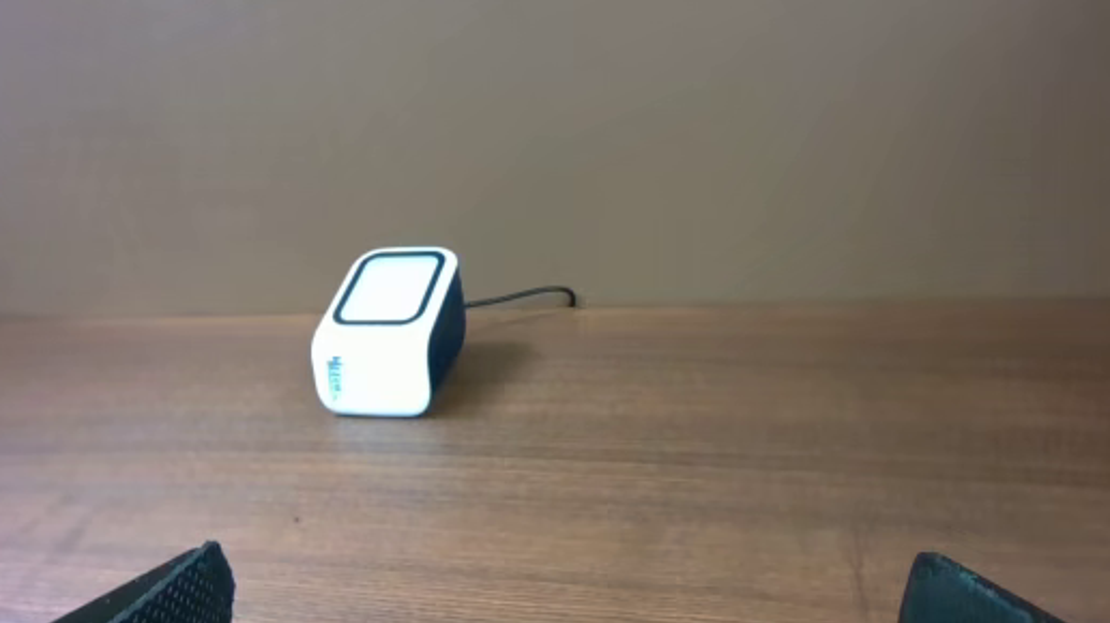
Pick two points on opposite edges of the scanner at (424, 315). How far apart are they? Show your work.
True size ~ 11.0 cm
Edge pixels: (378, 250), (456, 360)
Apparent size = sqrt((456 - 378)**2 + (360 - 250)**2) = 135 px
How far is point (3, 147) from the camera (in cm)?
66.3
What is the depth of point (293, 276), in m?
0.681
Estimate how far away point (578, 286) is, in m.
0.639
